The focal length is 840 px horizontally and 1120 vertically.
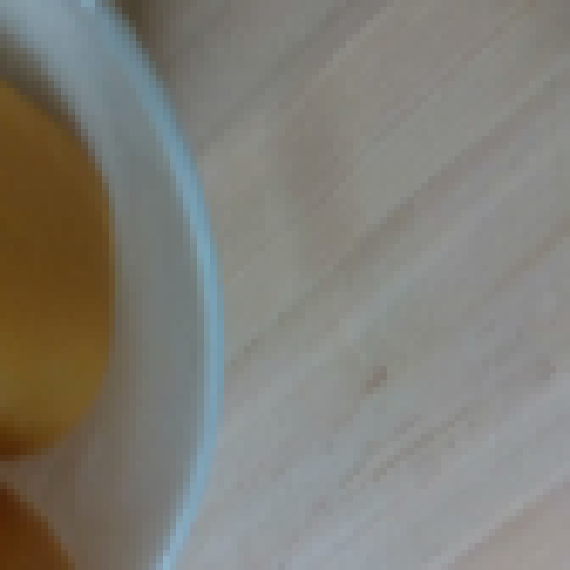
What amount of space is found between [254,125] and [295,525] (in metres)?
0.09

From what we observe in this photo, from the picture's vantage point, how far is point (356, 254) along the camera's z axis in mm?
193

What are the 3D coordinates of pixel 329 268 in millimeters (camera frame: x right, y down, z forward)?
(10, -3, 191)

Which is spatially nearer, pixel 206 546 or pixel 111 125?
pixel 111 125

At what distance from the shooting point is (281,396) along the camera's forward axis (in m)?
0.20

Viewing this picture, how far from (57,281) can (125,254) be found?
1.2 cm

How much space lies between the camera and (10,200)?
129 millimetres

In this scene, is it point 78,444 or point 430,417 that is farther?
point 430,417

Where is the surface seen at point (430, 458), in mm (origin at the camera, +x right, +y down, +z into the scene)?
(40, 36, 234)

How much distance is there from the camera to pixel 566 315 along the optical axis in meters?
0.23

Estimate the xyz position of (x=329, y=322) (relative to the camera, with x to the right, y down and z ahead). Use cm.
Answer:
(1.0, 0.7, 19.9)

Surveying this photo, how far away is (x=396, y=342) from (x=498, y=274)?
28mm

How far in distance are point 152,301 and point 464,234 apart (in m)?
0.09

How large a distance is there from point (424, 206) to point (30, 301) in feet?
0.31

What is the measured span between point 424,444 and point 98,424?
0.11 metres

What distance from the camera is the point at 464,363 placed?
221mm

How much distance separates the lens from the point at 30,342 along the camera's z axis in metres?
0.13

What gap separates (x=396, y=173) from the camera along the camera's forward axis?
0.19 metres

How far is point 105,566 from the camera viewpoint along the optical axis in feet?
0.47

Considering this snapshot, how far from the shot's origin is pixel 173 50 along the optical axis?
0.509 ft
